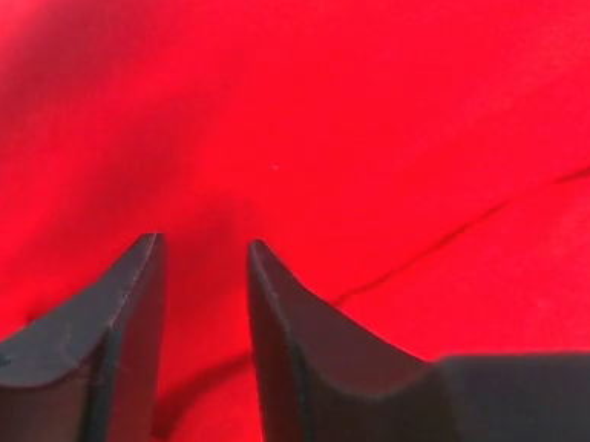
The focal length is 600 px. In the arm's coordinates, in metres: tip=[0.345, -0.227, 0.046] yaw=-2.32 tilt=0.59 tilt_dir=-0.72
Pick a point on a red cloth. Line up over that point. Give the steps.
Red cloth: at (394, 42)
Where the gripper would land: (204, 221)
Gap right in the picture ≈ 0.047 m
Gap up in the picture ≈ 0.049 m
Picture right, in the arm's axes = (cos(yaw), sin(yaw)) = (cos(-2.32), sin(-2.32)) = (-0.681, -0.732)
Picture up, in the arm's axes = (-sin(yaw), cos(yaw)) = (0.732, -0.681)
Move = gap right × picture right + gap up × picture up = 0.047 × (-0.681, -0.732) + 0.049 × (0.732, -0.681) = (0.004, -0.068) m
Goal = tip + move = (0.345, -0.227) + (0.004, -0.068) = (0.349, -0.295) m
Distance to move = √(0.004² + (-0.068)²) = 0.068 m
Lined up before the move (within 0.02 m)? 0.068 ≥ 0.02, so no
